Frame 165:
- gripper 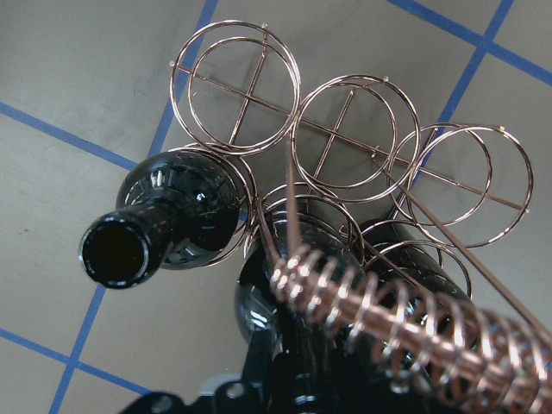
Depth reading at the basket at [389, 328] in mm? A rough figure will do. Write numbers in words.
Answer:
One hundred sixteen millimetres.
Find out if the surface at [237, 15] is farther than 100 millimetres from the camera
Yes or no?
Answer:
Yes.
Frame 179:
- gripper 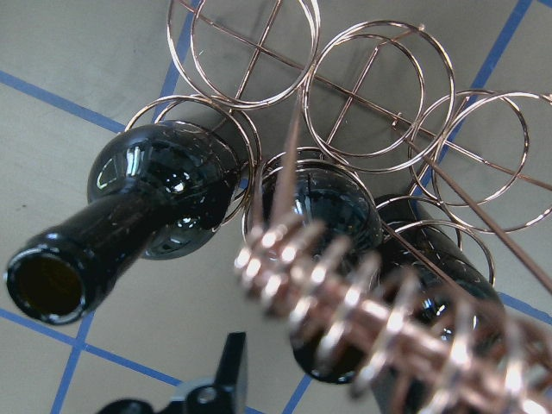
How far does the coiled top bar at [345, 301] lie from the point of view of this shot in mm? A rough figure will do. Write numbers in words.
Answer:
One hundred seven millimetres.
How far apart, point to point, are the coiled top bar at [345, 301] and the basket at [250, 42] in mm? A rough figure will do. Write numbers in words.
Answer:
Two hundred seventy-six millimetres.
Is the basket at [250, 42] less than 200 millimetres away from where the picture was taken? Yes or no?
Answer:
No.
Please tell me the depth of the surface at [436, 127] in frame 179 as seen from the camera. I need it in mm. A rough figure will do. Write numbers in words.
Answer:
Three hundred forty-one millimetres.
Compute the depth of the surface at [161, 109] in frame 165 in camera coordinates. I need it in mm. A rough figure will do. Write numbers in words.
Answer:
Three hundred seventy-seven millimetres.
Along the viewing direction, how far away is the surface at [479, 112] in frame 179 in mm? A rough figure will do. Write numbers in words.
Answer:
Three hundred thirty-eight millimetres.
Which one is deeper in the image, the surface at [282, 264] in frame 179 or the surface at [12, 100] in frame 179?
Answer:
The surface at [12, 100] in frame 179.
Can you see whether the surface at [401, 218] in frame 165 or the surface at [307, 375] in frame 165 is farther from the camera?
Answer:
The surface at [401, 218] in frame 165.
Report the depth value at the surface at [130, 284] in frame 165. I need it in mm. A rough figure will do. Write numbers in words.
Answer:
One hundred forty-five millimetres.
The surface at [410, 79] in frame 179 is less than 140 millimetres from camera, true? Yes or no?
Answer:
No.
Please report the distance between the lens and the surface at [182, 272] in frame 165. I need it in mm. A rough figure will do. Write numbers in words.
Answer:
Four hundred sixteen millimetres.
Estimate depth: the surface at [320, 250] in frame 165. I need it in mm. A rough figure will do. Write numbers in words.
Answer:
One hundred ninety-nine millimetres.
